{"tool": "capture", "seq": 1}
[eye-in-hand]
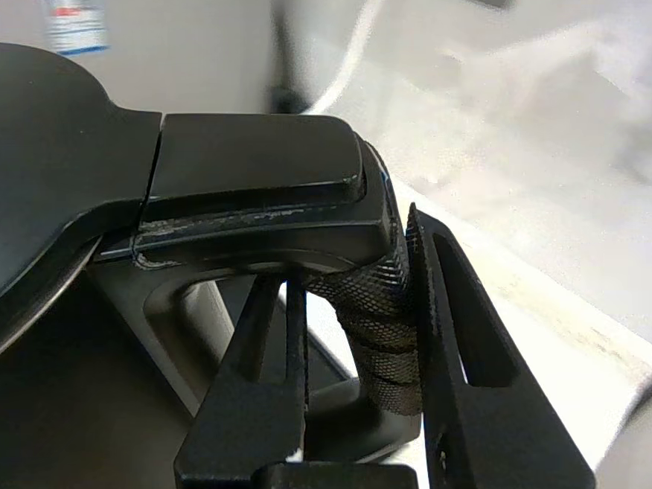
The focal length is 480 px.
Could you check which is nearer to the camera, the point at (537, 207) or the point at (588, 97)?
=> Should be the point at (588, 97).
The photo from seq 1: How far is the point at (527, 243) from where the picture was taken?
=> Around 503 millimeters.
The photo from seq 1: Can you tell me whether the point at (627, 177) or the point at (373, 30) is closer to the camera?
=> The point at (627, 177).
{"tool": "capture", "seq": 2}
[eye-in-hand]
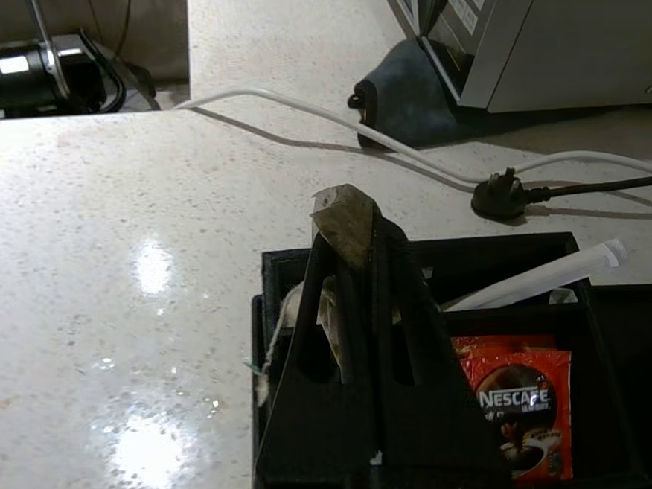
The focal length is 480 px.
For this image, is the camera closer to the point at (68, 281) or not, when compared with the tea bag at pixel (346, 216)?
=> No.
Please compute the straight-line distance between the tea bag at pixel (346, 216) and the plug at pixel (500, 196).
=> That's roughly 276 millimeters.
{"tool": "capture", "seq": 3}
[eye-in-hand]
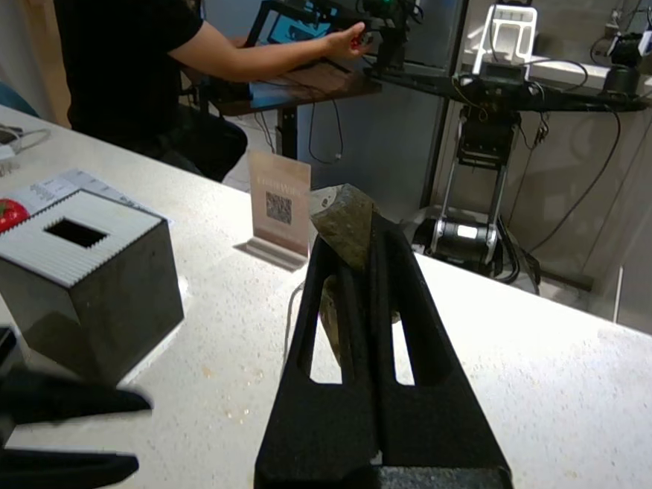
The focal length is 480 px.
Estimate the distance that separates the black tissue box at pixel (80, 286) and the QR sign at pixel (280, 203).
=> roughly 299 millimeters
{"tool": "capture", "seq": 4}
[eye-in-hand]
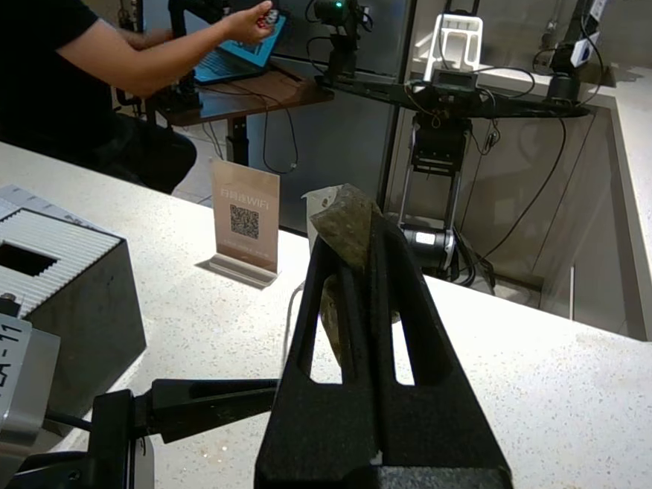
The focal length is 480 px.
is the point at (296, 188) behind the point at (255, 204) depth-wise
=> Yes.
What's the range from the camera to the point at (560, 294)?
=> About 1485 millimeters from the camera.
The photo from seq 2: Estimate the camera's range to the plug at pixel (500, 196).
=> Depth: 366 millimeters.
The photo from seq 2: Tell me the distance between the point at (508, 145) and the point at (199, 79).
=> Around 285 millimeters, point to point.
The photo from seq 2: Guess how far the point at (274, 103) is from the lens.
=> The camera is 422 millimeters from the point at (274, 103).
